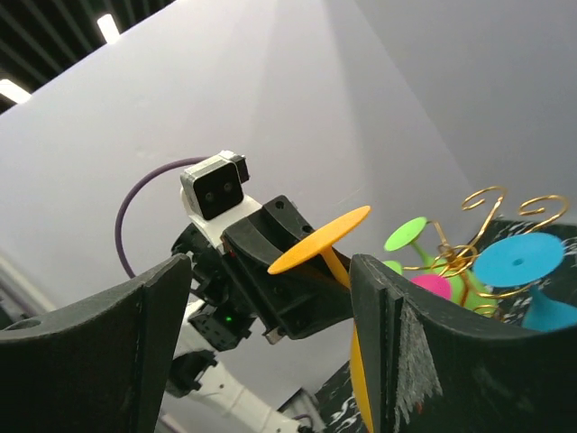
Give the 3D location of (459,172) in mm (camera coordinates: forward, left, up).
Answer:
(1003, -484, 134)

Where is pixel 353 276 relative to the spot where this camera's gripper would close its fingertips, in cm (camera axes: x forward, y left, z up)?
(-0.7, -3.4, -0.6)

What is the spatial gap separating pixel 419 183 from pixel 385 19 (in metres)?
0.424

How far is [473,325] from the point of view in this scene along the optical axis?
0.071m

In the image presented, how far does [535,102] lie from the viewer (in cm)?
71.4

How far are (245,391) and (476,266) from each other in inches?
17.23

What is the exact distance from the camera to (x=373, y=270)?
4.63 inches

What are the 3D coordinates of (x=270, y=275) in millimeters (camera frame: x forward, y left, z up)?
(264, 14, -41)

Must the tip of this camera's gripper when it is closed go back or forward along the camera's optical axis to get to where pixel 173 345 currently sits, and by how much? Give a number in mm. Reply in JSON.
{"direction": "back", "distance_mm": 26}

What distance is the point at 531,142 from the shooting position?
0.780 m

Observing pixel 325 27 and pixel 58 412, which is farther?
pixel 325 27

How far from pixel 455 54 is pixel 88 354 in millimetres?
908

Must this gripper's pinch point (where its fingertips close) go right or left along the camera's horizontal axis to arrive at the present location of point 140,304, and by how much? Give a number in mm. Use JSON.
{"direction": "left", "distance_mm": 31}

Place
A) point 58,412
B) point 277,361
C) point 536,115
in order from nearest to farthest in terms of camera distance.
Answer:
1. point 58,412
2. point 536,115
3. point 277,361

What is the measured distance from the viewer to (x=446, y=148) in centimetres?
98.6

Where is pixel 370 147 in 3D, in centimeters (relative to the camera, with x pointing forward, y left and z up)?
(92.7, -21.2, 18.9)

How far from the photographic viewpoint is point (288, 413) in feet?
2.924

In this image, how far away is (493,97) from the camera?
778mm

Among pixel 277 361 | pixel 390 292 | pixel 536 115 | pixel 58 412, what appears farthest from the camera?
pixel 277 361

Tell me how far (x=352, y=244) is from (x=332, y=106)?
0.355m

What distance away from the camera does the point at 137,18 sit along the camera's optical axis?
9.033ft

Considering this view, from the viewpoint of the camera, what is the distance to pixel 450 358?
0.063 m

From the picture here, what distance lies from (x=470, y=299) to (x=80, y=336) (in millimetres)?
457

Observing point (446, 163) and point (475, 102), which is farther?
point (446, 163)

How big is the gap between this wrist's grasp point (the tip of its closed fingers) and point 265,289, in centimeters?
11.9

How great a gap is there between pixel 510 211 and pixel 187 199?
96.5cm

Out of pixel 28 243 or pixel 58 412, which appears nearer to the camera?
pixel 58 412
